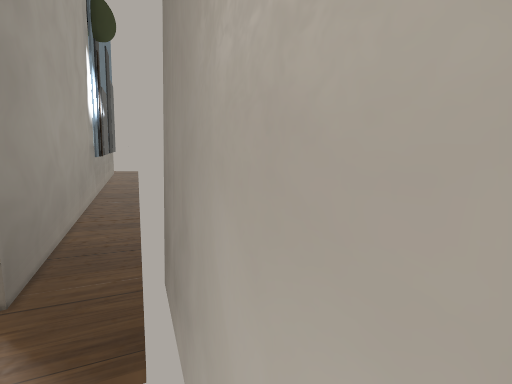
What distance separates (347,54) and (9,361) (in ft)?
3.924

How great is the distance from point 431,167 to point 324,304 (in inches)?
4.28

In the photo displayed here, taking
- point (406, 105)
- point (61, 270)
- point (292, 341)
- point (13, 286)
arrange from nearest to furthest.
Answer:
point (406, 105), point (292, 341), point (13, 286), point (61, 270)

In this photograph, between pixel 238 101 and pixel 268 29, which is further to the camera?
pixel 238 101

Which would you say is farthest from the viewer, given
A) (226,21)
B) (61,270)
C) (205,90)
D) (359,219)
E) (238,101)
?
(61,270)

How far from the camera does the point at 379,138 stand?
12.7cm

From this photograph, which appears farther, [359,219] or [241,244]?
[241,244]

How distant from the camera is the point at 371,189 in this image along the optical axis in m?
0.132

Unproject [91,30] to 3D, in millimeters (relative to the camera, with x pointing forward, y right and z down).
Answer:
(2937, -1907, -1873)

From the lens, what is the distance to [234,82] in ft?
1.018

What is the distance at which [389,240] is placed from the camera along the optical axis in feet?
0.403

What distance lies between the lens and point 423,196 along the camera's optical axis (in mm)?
108

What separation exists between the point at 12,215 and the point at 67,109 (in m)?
1.257

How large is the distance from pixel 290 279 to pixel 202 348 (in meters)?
0.413

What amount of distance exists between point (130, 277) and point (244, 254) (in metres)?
1.256

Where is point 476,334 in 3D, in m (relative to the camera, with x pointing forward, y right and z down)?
(0.092, 0.080, 0.052)

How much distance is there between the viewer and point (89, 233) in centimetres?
191.0

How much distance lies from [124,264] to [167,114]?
94.5cm

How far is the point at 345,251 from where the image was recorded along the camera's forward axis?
149 millimetres

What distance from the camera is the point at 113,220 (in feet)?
7.421

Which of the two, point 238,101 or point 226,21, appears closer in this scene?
point 238,101

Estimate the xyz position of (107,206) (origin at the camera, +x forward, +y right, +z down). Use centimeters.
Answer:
(274.8, -161.1, 15.7)

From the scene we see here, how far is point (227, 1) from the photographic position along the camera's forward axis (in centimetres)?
32.7
